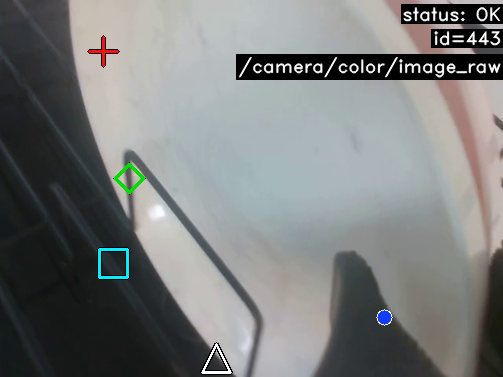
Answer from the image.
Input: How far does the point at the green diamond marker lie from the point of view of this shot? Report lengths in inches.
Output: about 8.8 inches
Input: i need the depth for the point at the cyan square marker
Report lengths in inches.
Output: about 9.5 inches
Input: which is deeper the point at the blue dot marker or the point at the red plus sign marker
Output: the point at the red plus sign marker
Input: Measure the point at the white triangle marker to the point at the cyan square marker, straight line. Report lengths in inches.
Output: about 2.8 inches
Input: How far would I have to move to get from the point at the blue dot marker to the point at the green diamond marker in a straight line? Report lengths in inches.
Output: about 6.5 inches
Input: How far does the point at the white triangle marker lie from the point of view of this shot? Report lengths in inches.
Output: about 8.7 inches
